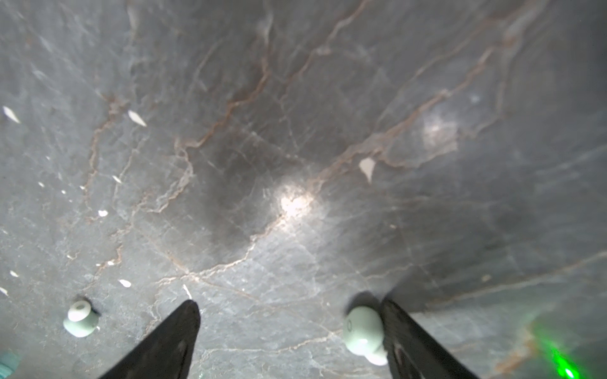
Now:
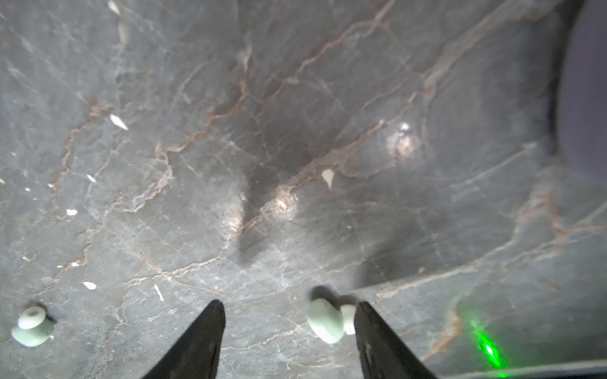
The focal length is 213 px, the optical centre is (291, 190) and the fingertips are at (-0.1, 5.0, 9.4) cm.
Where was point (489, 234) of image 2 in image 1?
[589, 235]
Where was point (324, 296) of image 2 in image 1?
[366, 305]
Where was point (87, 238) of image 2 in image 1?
[118, 238]
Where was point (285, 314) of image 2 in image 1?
[317, 320]
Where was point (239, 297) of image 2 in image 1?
[267, 300]
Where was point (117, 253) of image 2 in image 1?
[147, 253]
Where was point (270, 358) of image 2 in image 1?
[301, 363]
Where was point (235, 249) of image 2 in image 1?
[261, 251]
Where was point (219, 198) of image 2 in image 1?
[243, 196]
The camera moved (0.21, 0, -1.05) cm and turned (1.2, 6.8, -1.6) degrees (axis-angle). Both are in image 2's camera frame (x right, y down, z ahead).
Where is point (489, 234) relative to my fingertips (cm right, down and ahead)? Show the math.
In image 1: (589, 235)
Lens distortion: small
Without the rotation = (589, 235) rotated by (-1.2, -6.8, 1.6) degrees = (525, 240)
Shift in x = 525 - 489 = 36 px
Pixels from centre = 525 - 291 = 234 px
Depth = (focal length * move right - pixels from centre * move ahead) / shift = (213 * 0.21 - 234 * (-1.05)) / 36 = (44.73 - (-245.7)) / 36 = 290.43 / 36 = 8.1 cm
Right of the camera = (x - centre x) * depth / focal length = (489 - 291) * 8.1 / 213 = 7.5 cm
Down from the camera = (y - centre y) * depth / focal length = (234 - 190) * 8.1 / 213 = 1.7 cm
From the fingertips = (right, down, depth) - fingertips = (7.5, 1.7, 8.1) - (-0.1, 5.0, 9.4) = (7.6, -3.3, -1.3) cm
Would the fingertips close on that exact spot? no
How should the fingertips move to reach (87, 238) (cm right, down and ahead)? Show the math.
In image 1: (118, 238)
Lens distortion: small
Without the rotation = (118, 238) rotated by (-1.2, -6.8, 1.6) degrees = (69, 243)
Shift in x = 69 - 87 = -18 px
Pixels from centre = 69 - 291 = -222 px
Depth = (focal length * move right - pixels from centre * move ahead) / shift = (213 * 0.21 - (-222) * (-1.05)) / (-18) = (44.73 - 233.1) / (-18) = -188.37 / (-18) = 10.5 cm
Right of the camera ~ -10.1 cm
Down from the camera ~ 2.2 cm
From the fingertips = (right, down, depth) - fingertips = (-10.1, 2.2, 10.5) - (-0.1, 5.0, 9.4) = (-10.0, -2.8, 1.1) cm
Would the fingertips close on that exact spot? no
